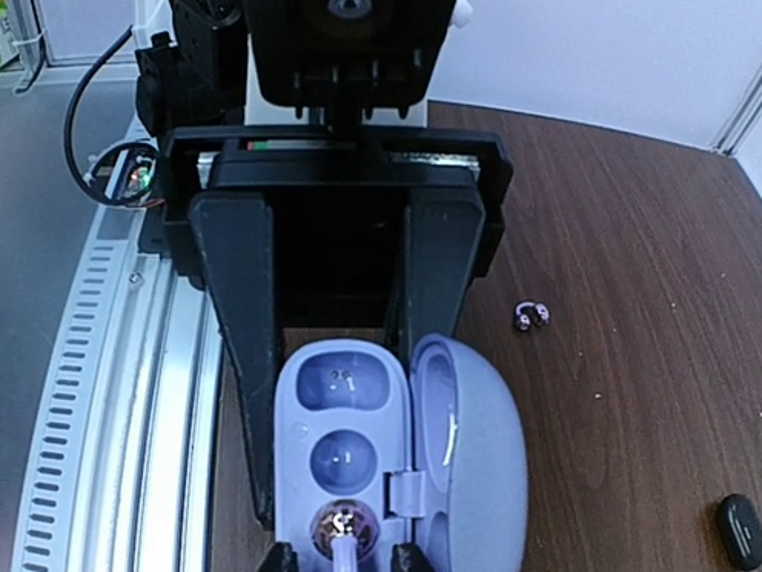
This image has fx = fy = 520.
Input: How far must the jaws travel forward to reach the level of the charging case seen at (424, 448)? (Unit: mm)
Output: Still 15 mm.
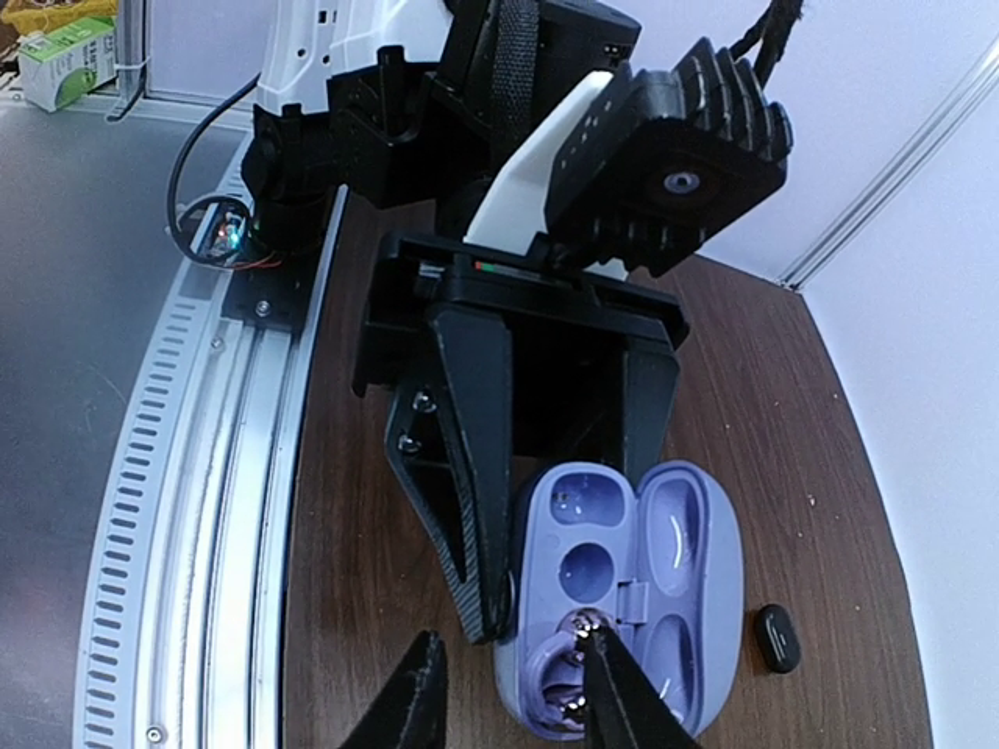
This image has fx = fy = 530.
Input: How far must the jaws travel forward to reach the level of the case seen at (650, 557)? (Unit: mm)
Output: Still 21 mm.
